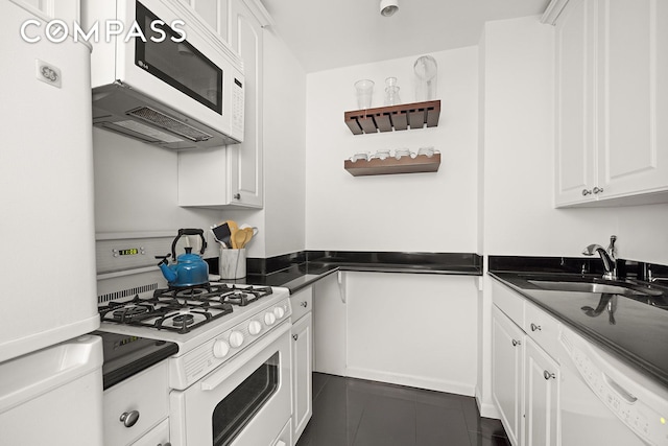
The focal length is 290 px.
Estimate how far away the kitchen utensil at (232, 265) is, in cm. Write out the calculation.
Opposite edges: (232, 248), (232, 279)
Physical size ≈ 18.8 cm
Size in the image = 279 - 248 = 31 px
Distance = focal length × physical size / size in the image = 290 × 18.8 / 31 = 175.9 cm
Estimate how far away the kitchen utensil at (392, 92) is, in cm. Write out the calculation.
Opposite edges: (392, 76), (392, 105)
Physical size ≈ 21.6 cm
Size in the image = 105 - 76 = 29 px
Distance = focal length × physical size / size in the image = 290 × 21.6 / 29 = 216.0 cm
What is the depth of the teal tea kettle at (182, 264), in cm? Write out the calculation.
Opposite edges: (181, 228), (181, 287)
Physical size ≈ 28.2 cm
Size in the image = 287 - 228 = 59 px
Distance = focal length × physical size / size in the image = 290 × 28.2 / 59 = 138.6 cm
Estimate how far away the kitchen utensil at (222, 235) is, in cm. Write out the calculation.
Opposite edges: (221, 223), (230, 248)
Physical size ≈ 16.5 cm
Size in the image = √((230 - 221)² + (248 - 223)²) = 27 px
Distance = focal length × physical size / size in the image = 290 × 16.5 / 27 = 177.2 cm
